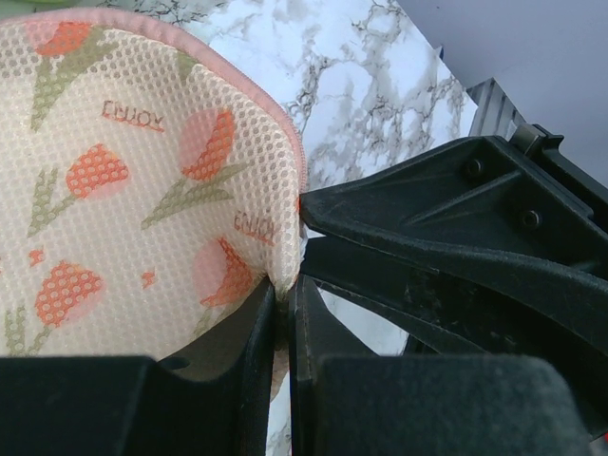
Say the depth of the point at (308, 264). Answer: 0.15 m
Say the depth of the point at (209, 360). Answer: 0.07 m
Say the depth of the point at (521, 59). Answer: 0.52 m
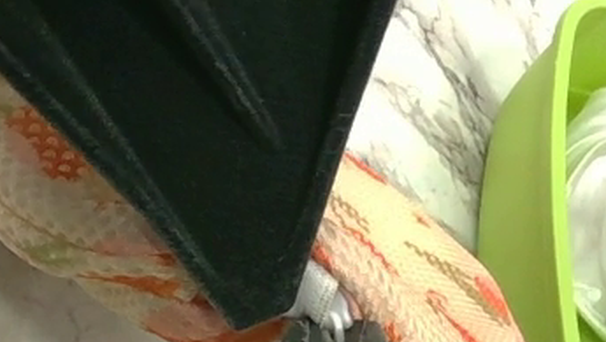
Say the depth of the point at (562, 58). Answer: 0.35 m
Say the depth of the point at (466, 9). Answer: 0.47 m
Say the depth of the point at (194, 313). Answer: 0.15 m
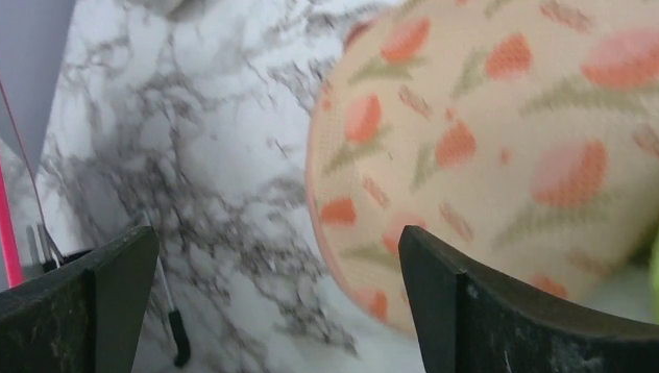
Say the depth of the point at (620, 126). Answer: 0.16 m
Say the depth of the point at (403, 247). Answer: 0.15 m
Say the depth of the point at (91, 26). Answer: 0.54 m
